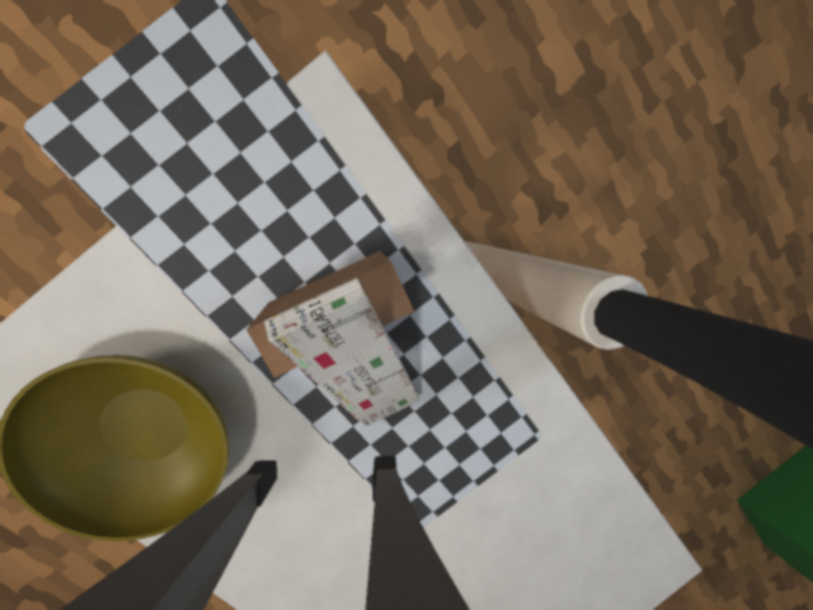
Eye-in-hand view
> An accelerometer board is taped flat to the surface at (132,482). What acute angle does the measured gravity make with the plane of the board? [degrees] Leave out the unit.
60
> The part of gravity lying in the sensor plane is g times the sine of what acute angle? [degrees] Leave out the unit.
16
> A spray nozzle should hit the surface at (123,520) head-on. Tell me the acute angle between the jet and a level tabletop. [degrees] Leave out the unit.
28
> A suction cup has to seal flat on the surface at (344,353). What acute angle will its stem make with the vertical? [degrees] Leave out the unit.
40
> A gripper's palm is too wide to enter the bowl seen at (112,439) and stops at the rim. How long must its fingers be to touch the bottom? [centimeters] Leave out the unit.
5.0
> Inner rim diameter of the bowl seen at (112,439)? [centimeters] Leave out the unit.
18.4
